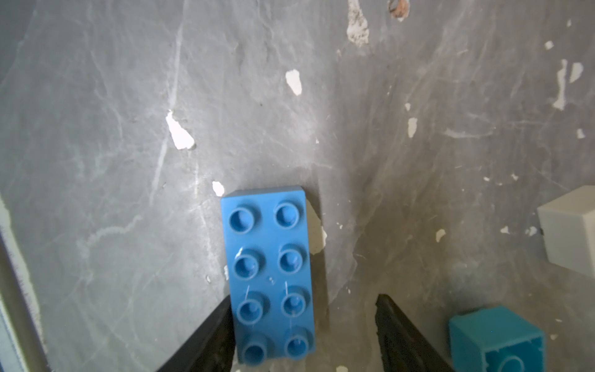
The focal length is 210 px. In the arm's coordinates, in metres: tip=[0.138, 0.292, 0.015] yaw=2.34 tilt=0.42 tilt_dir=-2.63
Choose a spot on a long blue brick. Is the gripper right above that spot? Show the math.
Long blue brick: pixel (268, 273)
Where the gripper would land: (305, 306)
Gap right in the image ~ -0.016 m
Gap up in the image ~ 0.018 m
Image right, in the arm's axes = (cos(yaw), sin(yaw)) = (cos(2.34), sin(2.34)) = (-0.696, 0.718)
Image up, in the arm's axes = (-sin(yaw), cos(yaw)) = (-0.718, -0.696)
Move = gap right * image right + gap up * image up = -0.016 * (-0.696, 0.718) + 0.018 * (-0.718, -0.696) = (-0.002, -0.024) m
Goal = tip + move = (0.138, 0.292) + (-0.002, -0.024) = (0.136, 0.268) m
Length of the move = sqrt((-0.002)**2 + (-0.024)**2) = 0.024 m
Lined up (within 0.02 m)? 0.024 >= 0.02, so no
